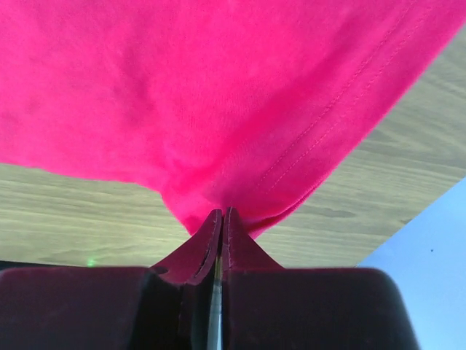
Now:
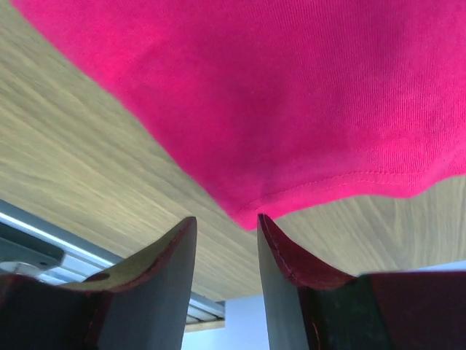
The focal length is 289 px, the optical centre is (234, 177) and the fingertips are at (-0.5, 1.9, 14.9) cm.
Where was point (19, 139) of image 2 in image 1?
[100, 230]
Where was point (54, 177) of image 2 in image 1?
[133, 242]
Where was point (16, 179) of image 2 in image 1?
[118, 253]
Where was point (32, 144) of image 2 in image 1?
[108, 229]
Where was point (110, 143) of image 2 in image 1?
[138, 205]
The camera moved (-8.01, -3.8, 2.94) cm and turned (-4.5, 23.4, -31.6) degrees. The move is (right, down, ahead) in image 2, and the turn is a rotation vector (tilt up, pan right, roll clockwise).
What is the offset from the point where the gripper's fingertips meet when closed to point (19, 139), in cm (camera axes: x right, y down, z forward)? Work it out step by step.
Match in image 1: (100, 230)
Lens distortion: small
Without the rotation = (100, 230) rotated by (4.5, -23.4, 31.6) degrees = (-89, 76)
Disparity in x = -89 - 19 = -108 px
Pixels from centre = -89 - 234 = -323 px
Depth = (focal length · move right - pixels from centre · move ahead) / disparity = (289 · (-8.01) - (-323) · 2.94) / (-108) = (-2314.89 - (-949.62)) / (-108) = -1365.27 / (-108) = 12.6 cm
Right of the camera = (x - centre x) · depth / focal length = (19 - 234) · 12.6 / 289 = -9.4 cm
Down from the camera = (y - centre y) · depth / focal length = (139 - 177) · 12.6 / 289 = -1.7 cm
Offset = (right, down, depth) - fingertips = (-9.4, -1.7, 12.6) - (-0.5, 1.9, 14.9) = (-8.9, -3.6, -2.3) cm
If I closed now, would that point be between the fingertips? no
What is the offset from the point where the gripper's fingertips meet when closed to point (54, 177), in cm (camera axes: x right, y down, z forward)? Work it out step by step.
Match in image 1: (133, 242)
Lens distortion: small
Without the rotation = (133, 242) rotated by (4.5, -23.4, 31.6) degrees = (-45, 116)
Disparity in x = -45 - 54 = -99 px
Pixels from centre = -45 - 234 = -279 px
Depth = (focal length · move right - pixels from centre · move ahead) / disparity = (289 · (-8.01) - (-279) · 2.94) / (-99) = (-2314.89 - (-820.26)) / (-99) = -1494.63 / (-99) = 15.1 cm
Right of the camera = (x - centre x) · depth / focal length = (54 - 234) · 15.1 / 289 = -9.4 cm
Down from the camera = (y - centre y) · depth / focal length = (177 - 177) · 15.1 / 289 = 0.0 cm
Offset = (right, down, depth) - fingertips = (-9.4, 0.0, 15.1) - (-0.5, 1.9, 14.9) = (-8.9, -1.9, 0.2) cm
If I closed now, would that point be between the fingertips? no
